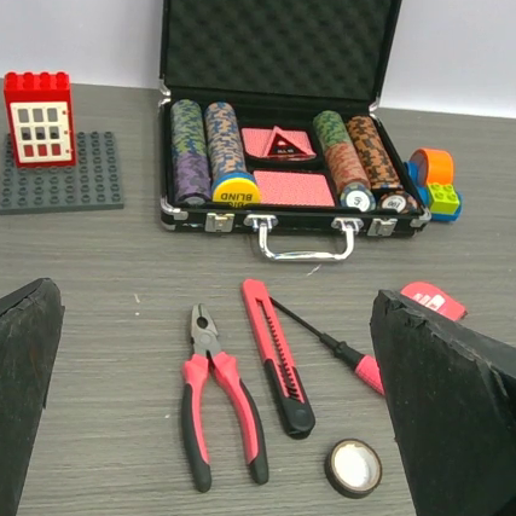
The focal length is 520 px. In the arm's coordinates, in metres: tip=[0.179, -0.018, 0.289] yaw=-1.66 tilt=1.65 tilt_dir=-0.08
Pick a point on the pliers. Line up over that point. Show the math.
Pliers: pixel (206, 352)
Going straight down, the gripper lands: below the image
Gap right in the image ≈ 0.027 m
Gap up in the image ≈ 0.151 m
Image right, in the arm's axes = (cos(yaw), sin(yaw)) = (cos(-1.66), sin(-1.66)) = (-0.089, -0.996)
Image up, in the arm's axes = (-sin(yaw), cos(yaw)) = (0.996, -0.089)
Move = gap right · image right + gap up · image up = 0.027 · (-0.089, -0.996) + 0.151 · (0.996, -0.089) = (0.148, -0.040) m
Goal = tip + move = (0.179, -0.018) + (0.148, -0.040) = (0.327, -0.058) m
Length of the move = √(0.148² + (-0.040)²) = 0.153 m
Already lined up (within 0.02 m)? 0.153 ≥ 0.02, so no
